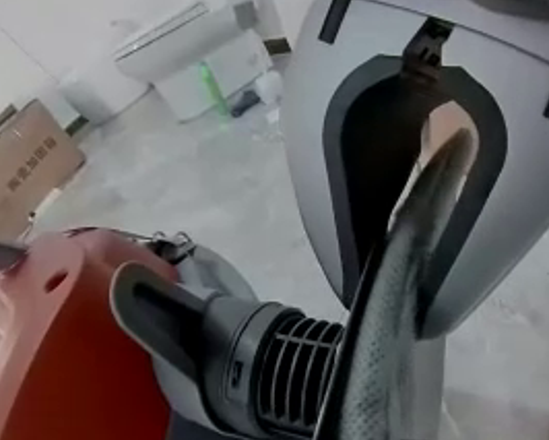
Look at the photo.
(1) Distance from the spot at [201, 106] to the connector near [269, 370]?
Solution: 159.1 cm
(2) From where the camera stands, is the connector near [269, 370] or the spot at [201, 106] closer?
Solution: the connector near [269, 370]
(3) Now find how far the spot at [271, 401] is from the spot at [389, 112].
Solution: 12.6 cm
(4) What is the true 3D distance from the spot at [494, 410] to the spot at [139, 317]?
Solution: 47.8 cm
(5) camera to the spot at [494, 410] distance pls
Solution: 31.9 cm
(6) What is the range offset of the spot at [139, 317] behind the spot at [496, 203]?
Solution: 2.3 cm
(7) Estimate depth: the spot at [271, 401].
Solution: 10.9 cm
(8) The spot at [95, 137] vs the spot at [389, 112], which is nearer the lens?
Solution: the spot at [389, 112]
